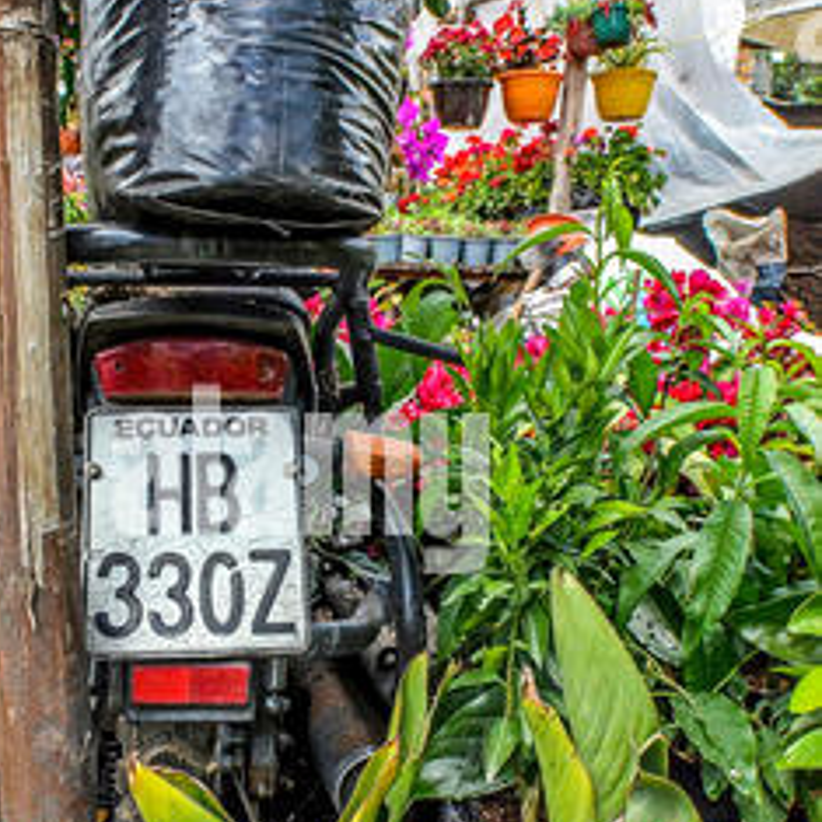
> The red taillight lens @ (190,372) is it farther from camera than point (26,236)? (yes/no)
yes
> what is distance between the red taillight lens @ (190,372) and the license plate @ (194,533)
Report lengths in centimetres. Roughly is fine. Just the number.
13
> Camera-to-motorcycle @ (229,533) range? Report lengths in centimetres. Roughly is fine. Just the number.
92
